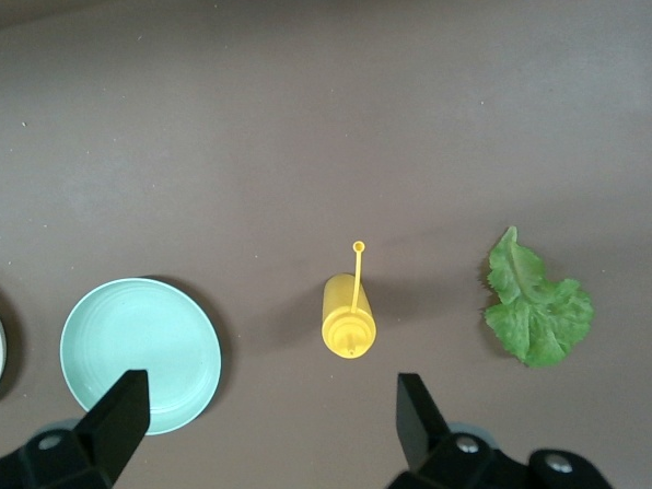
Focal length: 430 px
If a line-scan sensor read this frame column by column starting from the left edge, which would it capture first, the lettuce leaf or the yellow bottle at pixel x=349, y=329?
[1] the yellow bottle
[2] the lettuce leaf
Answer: [1]
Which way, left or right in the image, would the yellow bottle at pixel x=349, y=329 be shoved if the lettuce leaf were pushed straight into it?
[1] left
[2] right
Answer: [1]
